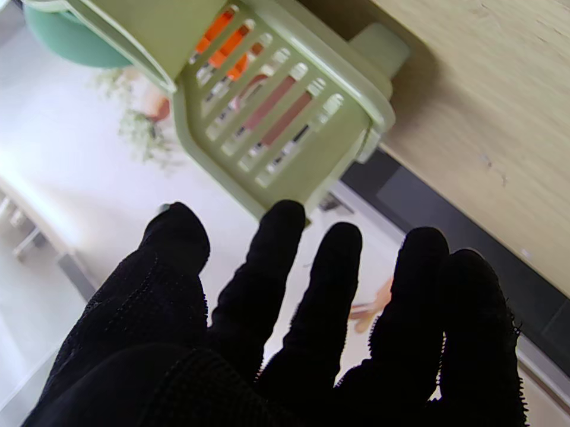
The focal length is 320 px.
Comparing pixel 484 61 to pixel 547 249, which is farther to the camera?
pixel 547 249

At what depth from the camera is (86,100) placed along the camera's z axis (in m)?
0.84

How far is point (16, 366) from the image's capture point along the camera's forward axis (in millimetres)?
817

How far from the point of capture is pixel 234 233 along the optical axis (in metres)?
0.80

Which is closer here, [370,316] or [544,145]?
[544,145]

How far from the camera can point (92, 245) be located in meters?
0.85

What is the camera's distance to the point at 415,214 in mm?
657

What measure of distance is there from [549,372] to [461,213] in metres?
0.31

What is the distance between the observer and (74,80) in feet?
2.75

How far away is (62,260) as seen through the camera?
86.0cm

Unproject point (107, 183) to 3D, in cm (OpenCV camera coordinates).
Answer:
(-47.1, -7.9, 85.2)

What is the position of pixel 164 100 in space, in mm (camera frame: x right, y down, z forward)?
(-307, -288, 827)

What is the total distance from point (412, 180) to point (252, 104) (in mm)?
483

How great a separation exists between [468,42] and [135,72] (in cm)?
81.4

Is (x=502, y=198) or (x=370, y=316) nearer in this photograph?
(x=502, y=198)

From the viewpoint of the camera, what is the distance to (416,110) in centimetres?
36.7

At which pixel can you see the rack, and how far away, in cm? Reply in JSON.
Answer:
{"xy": [294, 118], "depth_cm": 27.5}

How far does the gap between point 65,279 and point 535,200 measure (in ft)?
3.31
